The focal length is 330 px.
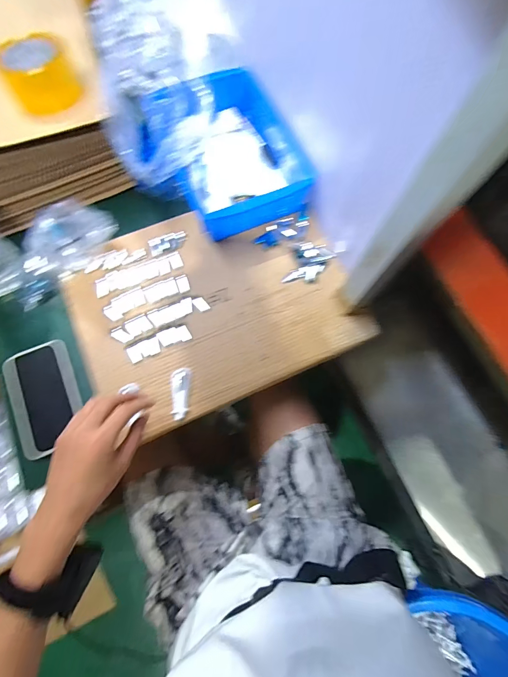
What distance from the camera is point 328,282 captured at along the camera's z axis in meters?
0.589

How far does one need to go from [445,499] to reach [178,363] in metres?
0.757

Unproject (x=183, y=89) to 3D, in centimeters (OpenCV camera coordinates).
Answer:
(-12.3, -43.6, 58.0)

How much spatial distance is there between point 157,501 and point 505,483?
31.05 inches

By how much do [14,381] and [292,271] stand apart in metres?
0.482

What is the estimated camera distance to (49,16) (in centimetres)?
61.6

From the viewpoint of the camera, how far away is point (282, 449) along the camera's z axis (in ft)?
2.036

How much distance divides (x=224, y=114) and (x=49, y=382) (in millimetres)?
593

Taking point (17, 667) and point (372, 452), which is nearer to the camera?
point (17, 667)

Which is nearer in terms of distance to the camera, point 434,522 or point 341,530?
point 341,530

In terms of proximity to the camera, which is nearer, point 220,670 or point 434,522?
point 220,670

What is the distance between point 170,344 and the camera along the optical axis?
21.50 inches

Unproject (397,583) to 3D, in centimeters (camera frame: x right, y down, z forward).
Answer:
(19.7, 33.6, 45.5)

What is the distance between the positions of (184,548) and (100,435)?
0.316 m

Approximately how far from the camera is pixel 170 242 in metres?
0.595

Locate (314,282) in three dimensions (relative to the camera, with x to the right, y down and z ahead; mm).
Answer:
(108, -100, 589)

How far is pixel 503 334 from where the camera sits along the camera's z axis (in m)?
0.379

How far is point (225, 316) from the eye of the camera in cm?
56.6

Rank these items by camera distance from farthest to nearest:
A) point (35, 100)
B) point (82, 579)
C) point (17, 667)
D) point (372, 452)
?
point (372, 452)
point (35, 100)
point (82, 579)
point (17, 667)

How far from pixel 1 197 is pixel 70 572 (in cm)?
53.8

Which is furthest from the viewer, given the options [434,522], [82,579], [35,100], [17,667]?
[434,522]

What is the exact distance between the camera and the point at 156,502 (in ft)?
1.935

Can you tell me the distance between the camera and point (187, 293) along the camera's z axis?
0.575m
